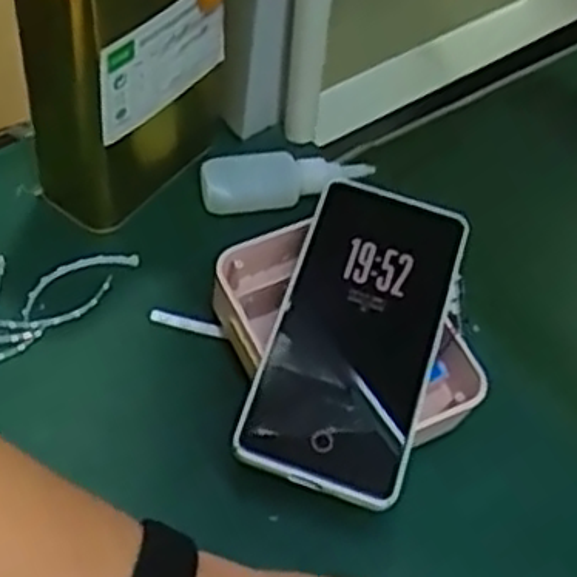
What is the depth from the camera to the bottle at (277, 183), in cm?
57.5
